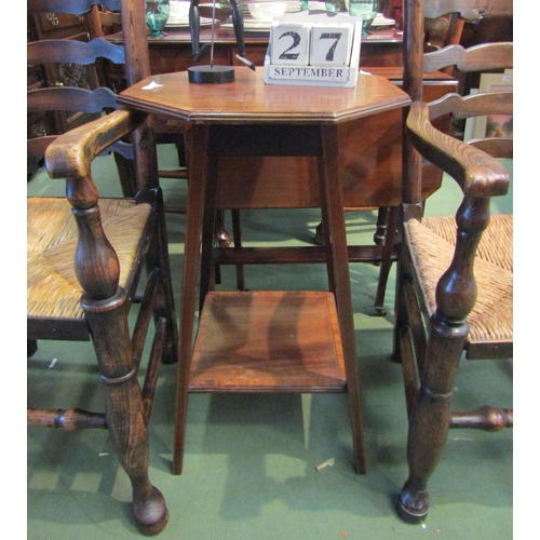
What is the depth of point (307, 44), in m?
0.765
